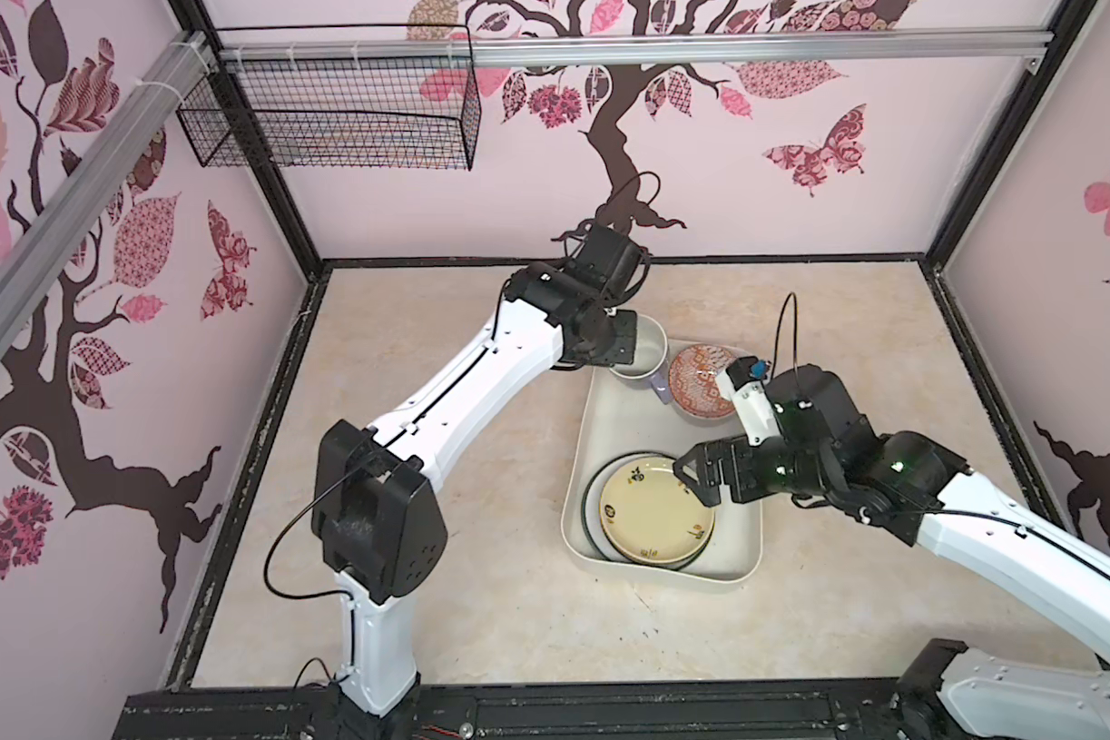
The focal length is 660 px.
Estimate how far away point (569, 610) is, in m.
0.845
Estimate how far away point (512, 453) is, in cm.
97.9
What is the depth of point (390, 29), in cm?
92.1
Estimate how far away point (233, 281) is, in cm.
102.0
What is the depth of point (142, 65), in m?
0.825
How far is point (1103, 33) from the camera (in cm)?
89.5
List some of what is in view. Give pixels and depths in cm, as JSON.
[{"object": "white plate green emblem", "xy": [594, 489], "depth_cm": 91.7}, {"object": "black base mounting rail", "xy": [285, 735], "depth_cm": 75.8}, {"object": "black wire basket", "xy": [242, 114], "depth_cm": 98.3}]
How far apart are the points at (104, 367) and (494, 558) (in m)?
0.521
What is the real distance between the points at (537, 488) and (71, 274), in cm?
61.1
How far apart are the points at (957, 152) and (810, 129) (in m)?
0.275
